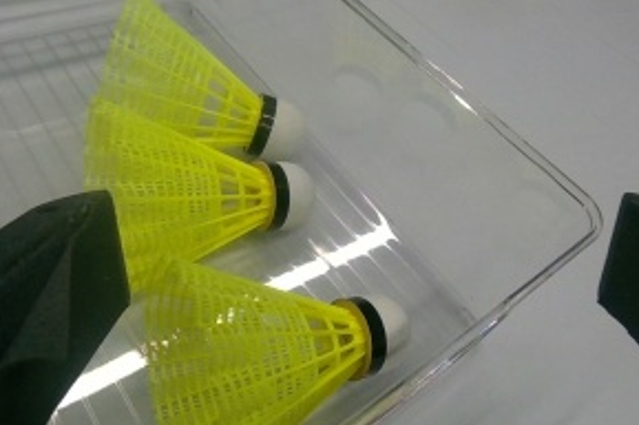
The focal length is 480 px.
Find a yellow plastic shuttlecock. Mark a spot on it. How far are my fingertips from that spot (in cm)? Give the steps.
Where the fingertips would meet: at (362, 218), depth ≈ 10.8 cm
Yellow plastic shuttlecock: at (169, 80), depth ≈ 17.1 cm
Ahead = object depth - fingertip depth = 17.1 - 10.8 = 6.3 cm
Right of the fingertips ≈ -6.6 cm
Down from the fingertips ≈ -5.2 cm
Straight-line distance = √(ahead² + right² + down²) = √(6.3² + (-6.6)² + (-5.2)²) = 10.5 cm
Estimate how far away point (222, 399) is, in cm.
13.2
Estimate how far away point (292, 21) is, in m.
0.29
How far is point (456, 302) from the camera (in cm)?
19.7
